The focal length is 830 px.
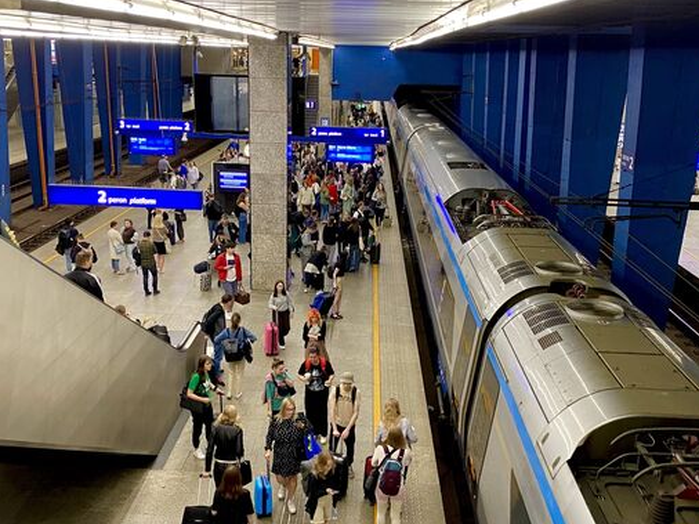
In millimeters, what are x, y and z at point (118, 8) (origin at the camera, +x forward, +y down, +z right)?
(6587, -1996, -1829)

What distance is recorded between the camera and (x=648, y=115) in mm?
10216

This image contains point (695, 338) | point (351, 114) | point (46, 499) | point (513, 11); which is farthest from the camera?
point (351, 114)

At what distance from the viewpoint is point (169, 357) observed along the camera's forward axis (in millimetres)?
10032

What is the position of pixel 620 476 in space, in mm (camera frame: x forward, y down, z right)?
(4613, 1194, 1513)

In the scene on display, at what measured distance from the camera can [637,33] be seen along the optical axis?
408 inches

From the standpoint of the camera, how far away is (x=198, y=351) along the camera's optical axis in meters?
11.9

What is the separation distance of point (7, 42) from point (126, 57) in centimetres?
1438

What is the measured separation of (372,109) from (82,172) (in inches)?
1167

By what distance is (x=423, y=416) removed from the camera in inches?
395

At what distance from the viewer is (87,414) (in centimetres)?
706

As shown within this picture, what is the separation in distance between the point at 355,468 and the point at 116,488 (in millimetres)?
2467

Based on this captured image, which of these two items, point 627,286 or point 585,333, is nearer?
point 585,333

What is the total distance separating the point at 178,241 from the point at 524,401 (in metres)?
15.3

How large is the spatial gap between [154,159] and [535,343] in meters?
32.5

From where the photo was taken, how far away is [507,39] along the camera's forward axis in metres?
18.9

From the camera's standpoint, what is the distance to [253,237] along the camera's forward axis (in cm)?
1574

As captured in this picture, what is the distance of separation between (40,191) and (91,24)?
12.6 metres

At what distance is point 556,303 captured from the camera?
6.60 metres

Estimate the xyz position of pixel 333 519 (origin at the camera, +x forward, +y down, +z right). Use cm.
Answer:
(768, 240, -15)

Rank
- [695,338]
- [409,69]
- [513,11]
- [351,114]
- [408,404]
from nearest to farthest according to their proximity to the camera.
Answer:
[513,11]
[408,404]
[695,338]
[409,69]
[351,114]

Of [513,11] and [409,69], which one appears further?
[409,69]
